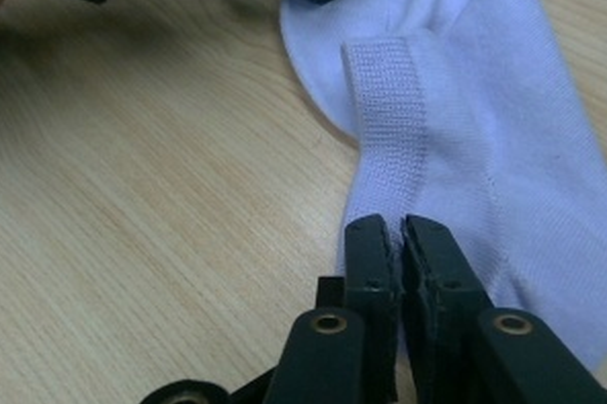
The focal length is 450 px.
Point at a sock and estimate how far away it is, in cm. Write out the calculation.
Pixel: (429, 64)
Edge pixels: (344, 213), (591, 131)
Size in pixels = √((591 − 344)² + (213 − 131)²) = 260 px
Actual size ≈ 5.8 cm
Distance = focal length × actual size ÷ size in pixels = 450 × 5.8 ÷ 260 = 10.0 cm
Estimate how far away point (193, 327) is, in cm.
11.1
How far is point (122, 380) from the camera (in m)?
0.107
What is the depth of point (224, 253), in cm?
11.9
